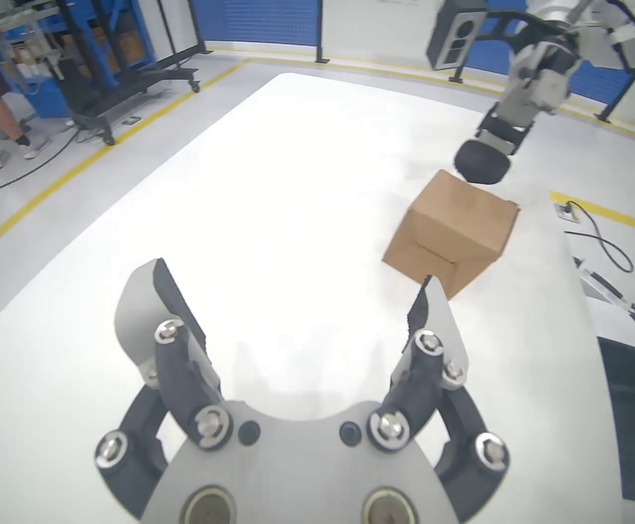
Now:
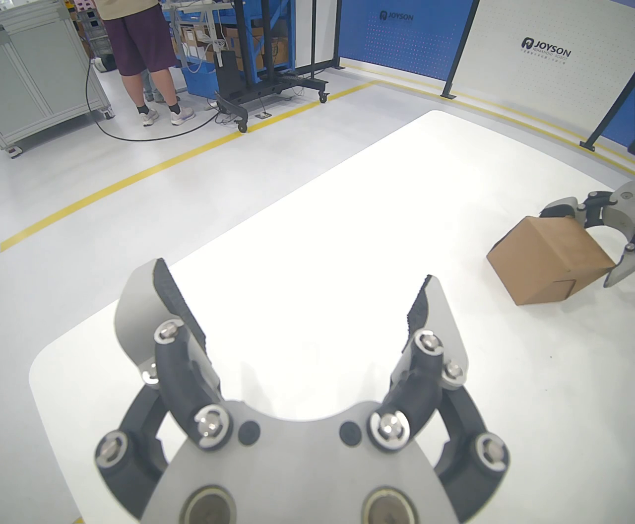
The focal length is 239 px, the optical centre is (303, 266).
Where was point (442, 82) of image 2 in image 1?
[314, 48]
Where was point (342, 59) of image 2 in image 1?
[208, 43]
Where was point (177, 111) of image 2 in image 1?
[27, 143]
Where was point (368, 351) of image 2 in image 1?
hidden
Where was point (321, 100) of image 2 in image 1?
[194, 90]
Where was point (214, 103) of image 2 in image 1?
[70, 121]
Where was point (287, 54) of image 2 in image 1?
[142, 49]
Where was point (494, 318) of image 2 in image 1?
[361, 301]
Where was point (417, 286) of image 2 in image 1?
[264, 291]
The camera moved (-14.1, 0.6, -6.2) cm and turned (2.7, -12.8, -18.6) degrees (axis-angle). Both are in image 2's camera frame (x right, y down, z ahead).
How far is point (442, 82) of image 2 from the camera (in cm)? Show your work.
Same point in image 1: (314, 48)
Lens distortion: too large to triangulate
Estimated depth ≈ 246.1 cm
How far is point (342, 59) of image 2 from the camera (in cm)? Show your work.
Same point in image 1: (208, 43)
Lens distortion: too large to triangulate
Estimated depth ≈ 308.0 cm
